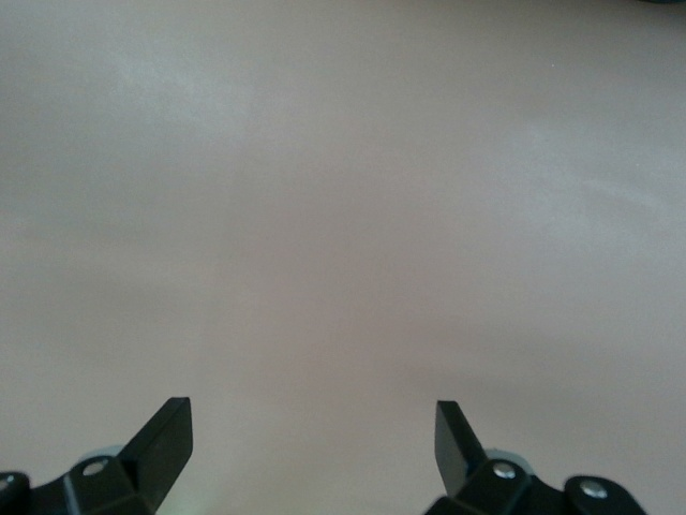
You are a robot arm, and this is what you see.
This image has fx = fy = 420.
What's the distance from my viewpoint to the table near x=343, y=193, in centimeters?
55.7

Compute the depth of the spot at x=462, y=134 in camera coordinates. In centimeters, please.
54.3

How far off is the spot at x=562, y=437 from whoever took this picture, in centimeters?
60.4

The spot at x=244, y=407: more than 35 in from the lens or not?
no

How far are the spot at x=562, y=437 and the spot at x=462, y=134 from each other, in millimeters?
460

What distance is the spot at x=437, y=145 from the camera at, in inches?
21.5

